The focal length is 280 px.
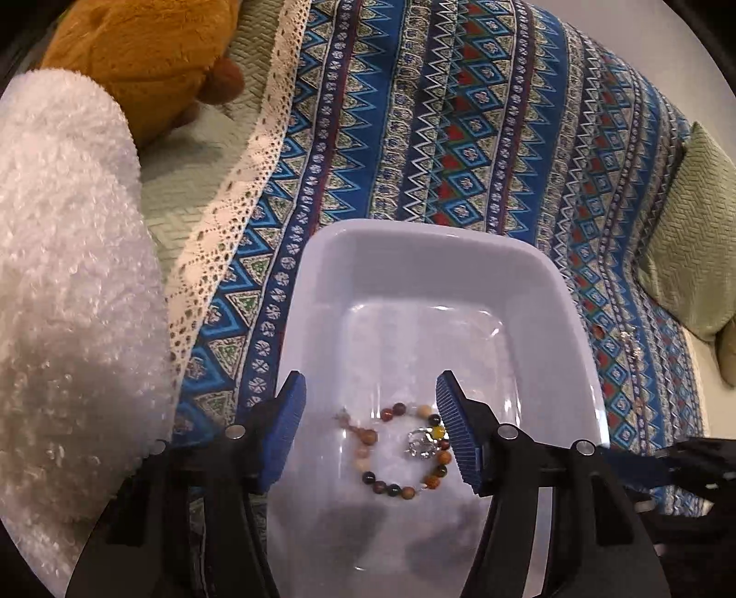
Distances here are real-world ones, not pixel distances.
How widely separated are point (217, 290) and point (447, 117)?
0.957 feet

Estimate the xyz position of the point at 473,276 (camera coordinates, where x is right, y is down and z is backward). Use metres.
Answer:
(0.093, -0.026, -0.236)

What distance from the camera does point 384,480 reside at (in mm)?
171

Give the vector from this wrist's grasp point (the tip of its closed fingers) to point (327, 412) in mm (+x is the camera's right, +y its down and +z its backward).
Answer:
(-26, 36, -49)

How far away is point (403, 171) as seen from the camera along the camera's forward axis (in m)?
0.284

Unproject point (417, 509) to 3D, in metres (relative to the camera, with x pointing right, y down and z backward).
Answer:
(0.036, 0.144, -0.160)

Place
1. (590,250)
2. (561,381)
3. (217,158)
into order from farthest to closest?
(590,250), (217,158), (561,381)

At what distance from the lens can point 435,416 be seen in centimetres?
19.5

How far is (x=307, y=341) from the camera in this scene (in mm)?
153

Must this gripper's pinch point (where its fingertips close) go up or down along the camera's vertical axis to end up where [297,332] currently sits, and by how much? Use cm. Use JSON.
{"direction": "up", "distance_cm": 2.0}

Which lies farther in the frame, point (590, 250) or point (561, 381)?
point (590, 250)

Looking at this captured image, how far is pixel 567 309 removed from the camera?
0.607 feet

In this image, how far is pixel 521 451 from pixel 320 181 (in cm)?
29.0

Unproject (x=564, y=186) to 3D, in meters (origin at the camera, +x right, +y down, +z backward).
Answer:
(0.259, -0.157, -0.280)

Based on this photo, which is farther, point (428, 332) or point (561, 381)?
point (428, 332)

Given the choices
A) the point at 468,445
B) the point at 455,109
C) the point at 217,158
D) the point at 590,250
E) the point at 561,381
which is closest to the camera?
the point at 468,445

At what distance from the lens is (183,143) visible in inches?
8.31

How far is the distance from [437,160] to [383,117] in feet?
0.253

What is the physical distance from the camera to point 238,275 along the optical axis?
0.628ft

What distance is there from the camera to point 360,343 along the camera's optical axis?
0.230 metres

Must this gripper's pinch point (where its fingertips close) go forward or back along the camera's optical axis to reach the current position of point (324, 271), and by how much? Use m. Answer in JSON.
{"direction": "forward", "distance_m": 0.057}

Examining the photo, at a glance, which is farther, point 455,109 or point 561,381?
point 455,109

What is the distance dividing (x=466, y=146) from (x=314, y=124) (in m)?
0.173

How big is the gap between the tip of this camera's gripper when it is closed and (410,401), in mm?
91

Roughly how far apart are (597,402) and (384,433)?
16.0 cm

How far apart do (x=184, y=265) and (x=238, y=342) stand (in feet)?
0.225

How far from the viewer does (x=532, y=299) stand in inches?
8.73
